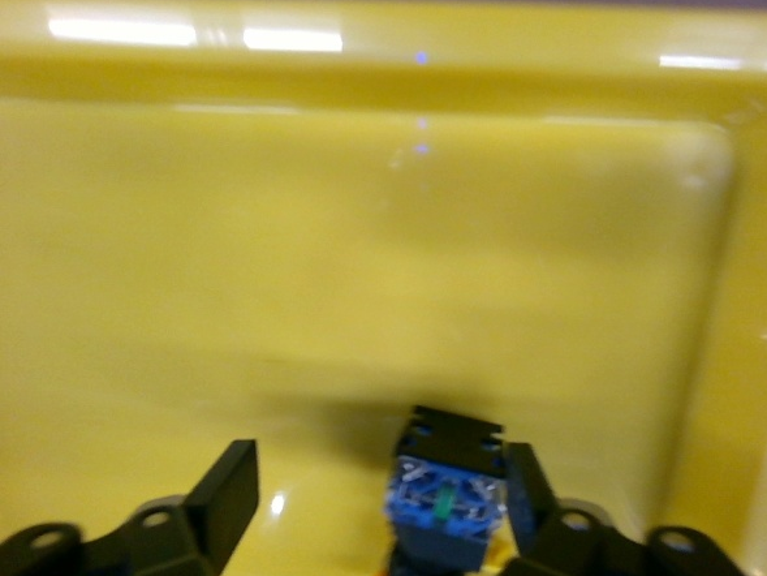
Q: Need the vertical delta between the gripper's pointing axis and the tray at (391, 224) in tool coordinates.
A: up: 7.6 cm
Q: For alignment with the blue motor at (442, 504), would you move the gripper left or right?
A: right
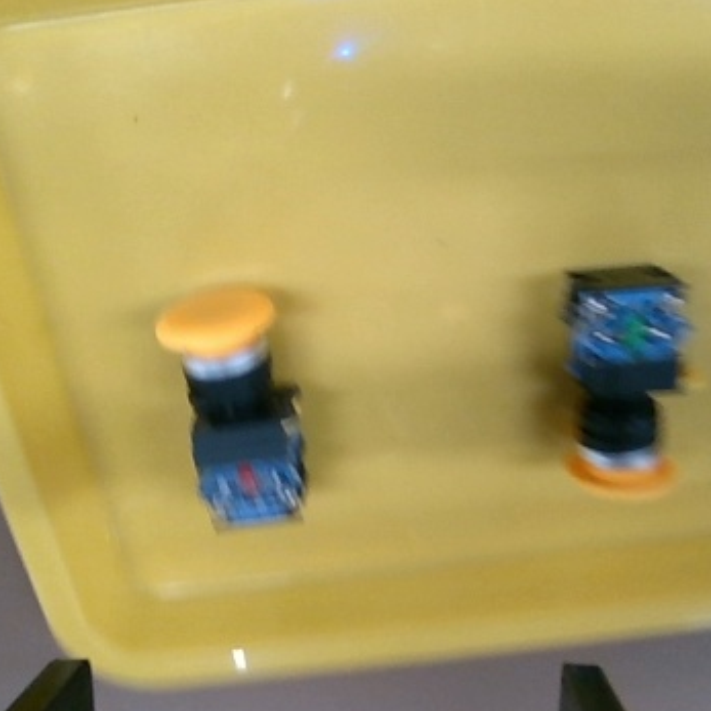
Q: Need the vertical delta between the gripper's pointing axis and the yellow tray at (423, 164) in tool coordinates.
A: up: 12.3 cm
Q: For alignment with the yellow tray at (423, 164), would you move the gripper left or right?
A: right
